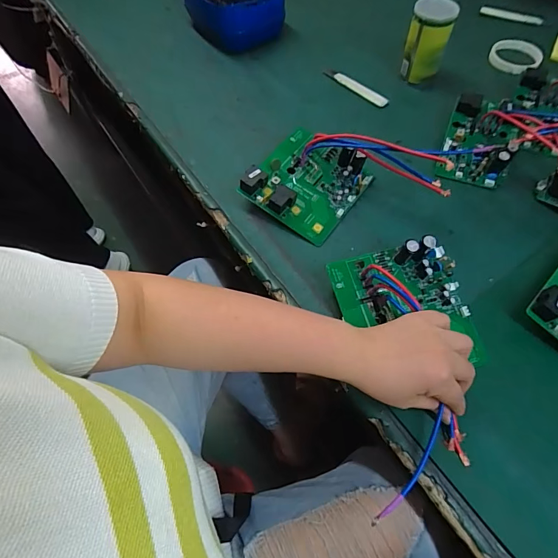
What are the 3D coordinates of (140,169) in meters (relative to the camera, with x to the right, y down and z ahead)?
(-0.496, -0.392, 1.376)

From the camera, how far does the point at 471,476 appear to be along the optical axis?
36.4cm

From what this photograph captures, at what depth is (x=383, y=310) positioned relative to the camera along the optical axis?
1.426ft

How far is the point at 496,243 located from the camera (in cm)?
50.9

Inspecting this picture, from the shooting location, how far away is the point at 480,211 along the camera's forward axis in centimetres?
53.6

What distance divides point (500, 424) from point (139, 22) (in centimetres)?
99.1

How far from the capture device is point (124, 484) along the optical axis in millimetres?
208

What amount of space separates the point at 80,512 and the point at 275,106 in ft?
2.11

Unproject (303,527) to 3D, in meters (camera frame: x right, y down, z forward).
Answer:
(0.027, 0.276, 0.429)

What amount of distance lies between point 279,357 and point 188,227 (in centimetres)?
115.3

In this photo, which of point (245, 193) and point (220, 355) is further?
point (245, 193)

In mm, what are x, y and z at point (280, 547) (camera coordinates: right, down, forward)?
(2, 293, 420)

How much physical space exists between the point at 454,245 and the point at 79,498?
481 mm

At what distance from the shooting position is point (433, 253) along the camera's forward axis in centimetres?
45.2

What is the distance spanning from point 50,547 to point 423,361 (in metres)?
0.28

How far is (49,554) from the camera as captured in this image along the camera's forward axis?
0.539 ft

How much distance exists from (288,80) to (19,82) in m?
1.89

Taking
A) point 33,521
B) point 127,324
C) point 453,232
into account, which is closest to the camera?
point 33,521

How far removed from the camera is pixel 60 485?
7.18 inches

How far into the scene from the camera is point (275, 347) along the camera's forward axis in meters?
0.34

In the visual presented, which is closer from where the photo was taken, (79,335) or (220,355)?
(79,335)

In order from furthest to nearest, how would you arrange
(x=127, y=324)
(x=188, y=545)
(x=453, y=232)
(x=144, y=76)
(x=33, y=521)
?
(x=144, y=76) → (x=453, y=232) → (x=127, y=324) → (x=188, y=545) → (x=33, y=521)

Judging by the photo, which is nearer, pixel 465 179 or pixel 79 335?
pixel 79 335
